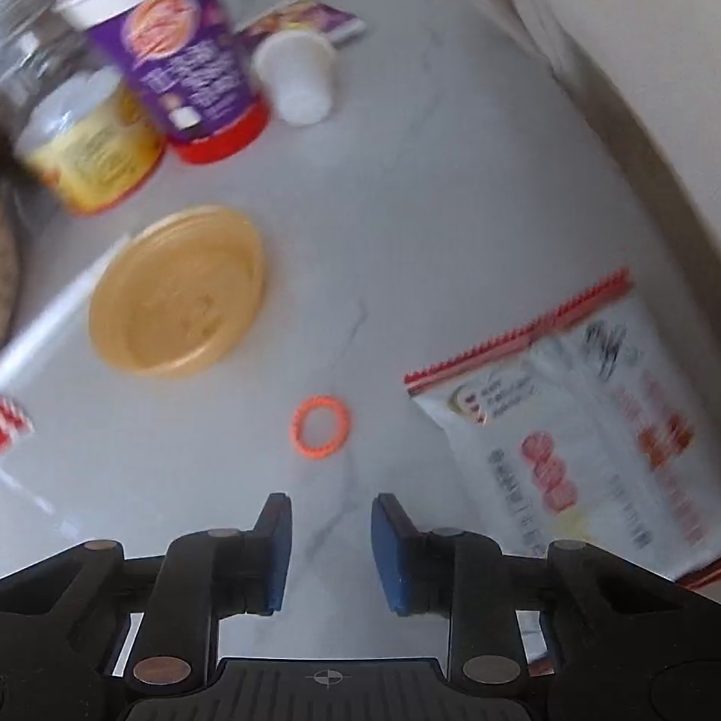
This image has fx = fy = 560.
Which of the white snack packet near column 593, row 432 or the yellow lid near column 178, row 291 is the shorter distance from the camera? The white snack packet, by the look of it.
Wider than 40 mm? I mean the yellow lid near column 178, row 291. yes
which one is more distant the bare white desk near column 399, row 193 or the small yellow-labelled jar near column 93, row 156 My answer is the small yellow-labelled jar.
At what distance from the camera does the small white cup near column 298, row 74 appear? Around 26.7 cm.
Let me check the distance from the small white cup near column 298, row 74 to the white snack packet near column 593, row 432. It comes to 22.9 cm.
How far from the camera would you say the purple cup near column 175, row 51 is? Looks like 23.3 cm.
